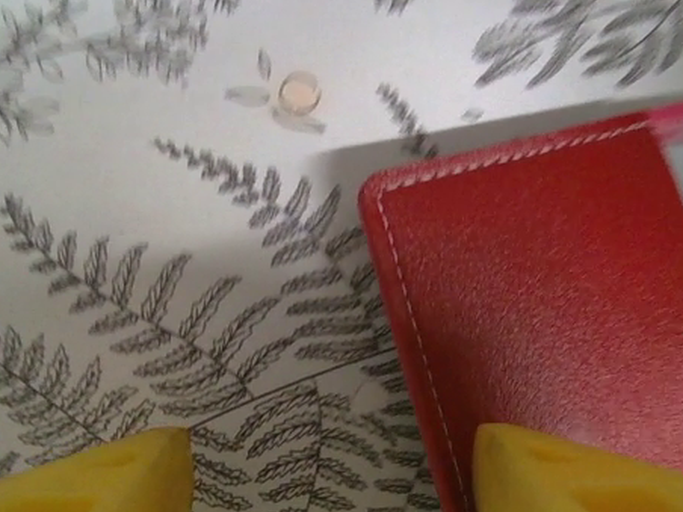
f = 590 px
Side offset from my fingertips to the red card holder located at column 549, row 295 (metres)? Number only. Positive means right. 0.04
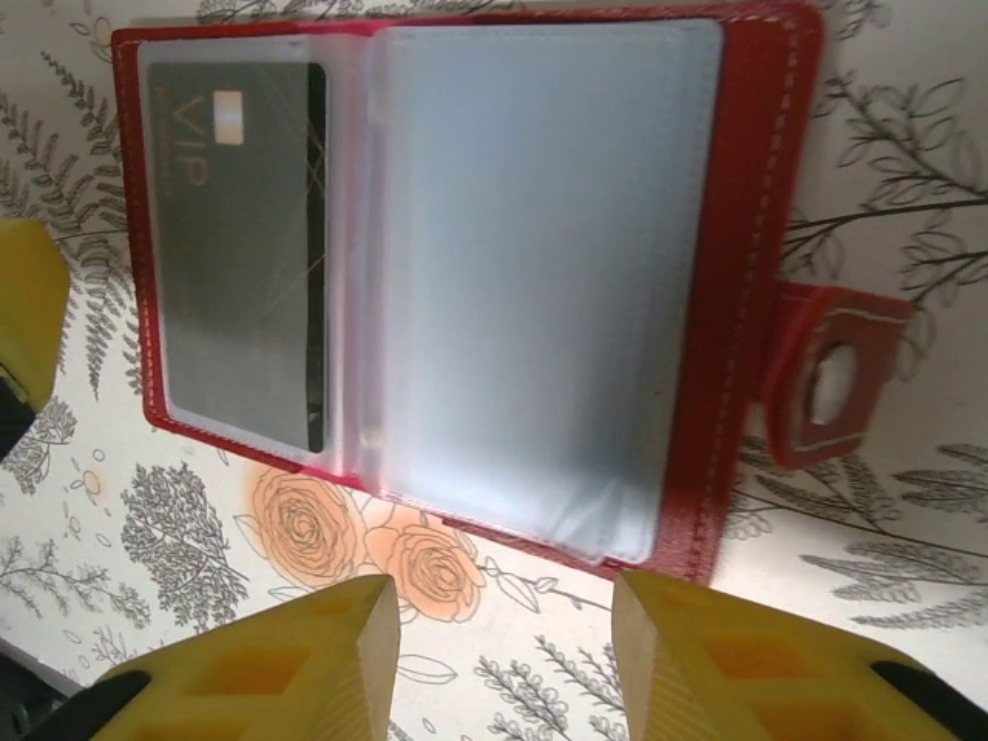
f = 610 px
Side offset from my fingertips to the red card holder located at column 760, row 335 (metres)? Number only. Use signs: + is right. 0.04
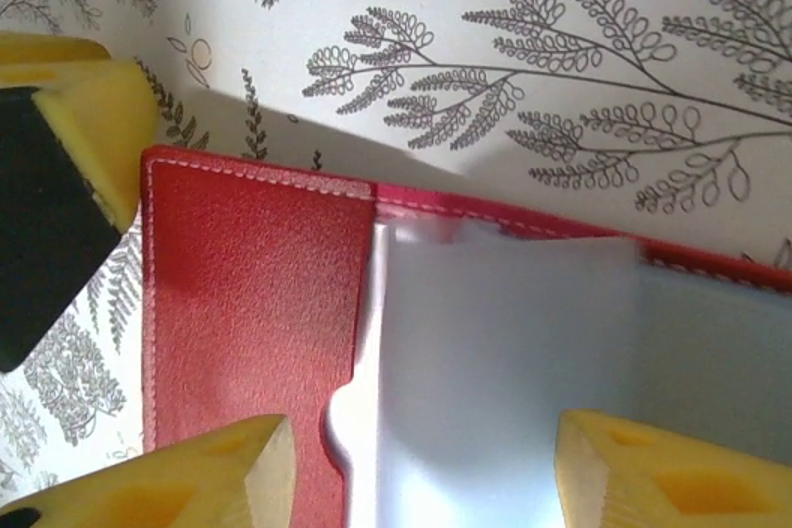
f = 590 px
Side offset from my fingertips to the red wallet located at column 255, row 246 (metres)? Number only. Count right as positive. -0.04
